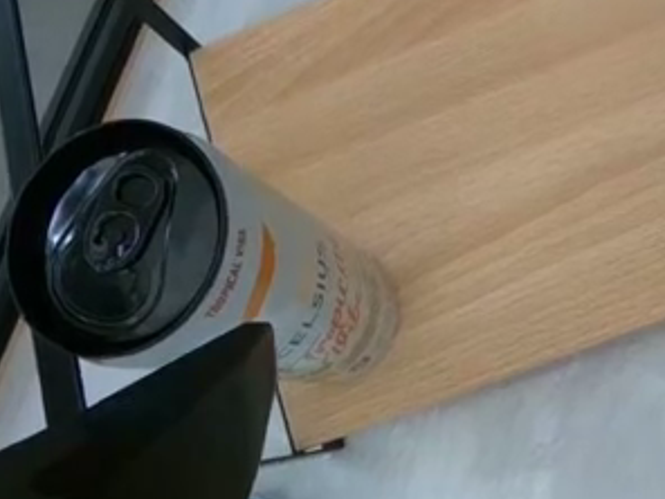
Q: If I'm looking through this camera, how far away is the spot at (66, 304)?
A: 172 millimeters
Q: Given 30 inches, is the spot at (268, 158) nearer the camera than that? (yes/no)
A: yes
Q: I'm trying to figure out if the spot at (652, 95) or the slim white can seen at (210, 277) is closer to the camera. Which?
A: the slim white can seen at (210, 277)
